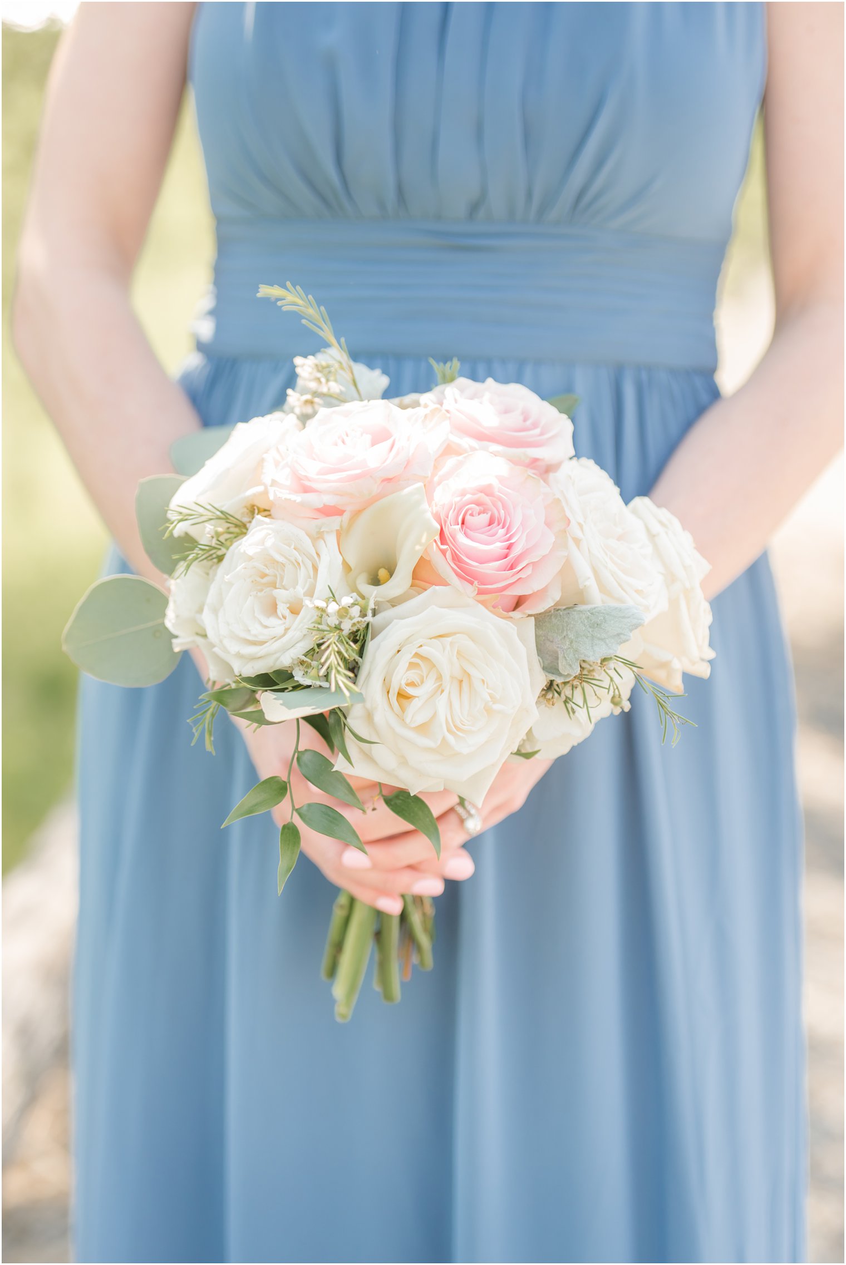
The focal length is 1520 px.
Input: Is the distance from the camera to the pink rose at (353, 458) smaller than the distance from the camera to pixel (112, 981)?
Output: Yes.
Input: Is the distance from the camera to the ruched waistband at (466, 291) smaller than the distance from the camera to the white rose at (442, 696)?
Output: No.
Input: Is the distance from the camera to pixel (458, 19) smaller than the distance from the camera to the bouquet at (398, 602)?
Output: No.
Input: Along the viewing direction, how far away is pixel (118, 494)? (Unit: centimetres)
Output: Looks like 81.8cm.
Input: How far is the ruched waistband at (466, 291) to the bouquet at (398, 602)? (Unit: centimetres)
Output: About 28.0cm, straight-line.
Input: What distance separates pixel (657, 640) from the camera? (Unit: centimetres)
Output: It's 68.0cm away.
